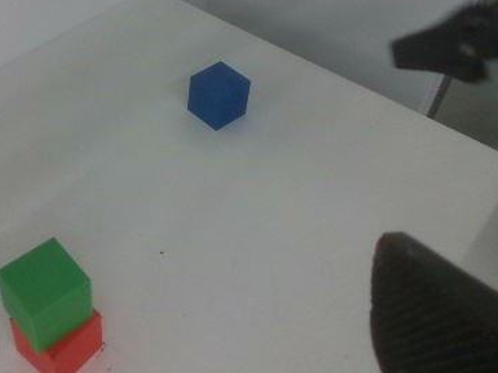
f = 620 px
From the camera's view, which side of the green cube at x=44, y=285 should you push, left or right, to slide it toward the blue cube at x=220, y=86?
=> left
To push the blue cube at x=220, y=86 toward the green cube at x=44, y=285, which side of the blue cube at x=220, y=86 does my hand go on, right or left, from the camera's view?
=> right
If the picture were mirrored top-to-bottom, would the blue cube at x=220, y=86 then sit nearer the top edge than the green cube at x=44, y=285?
=> no
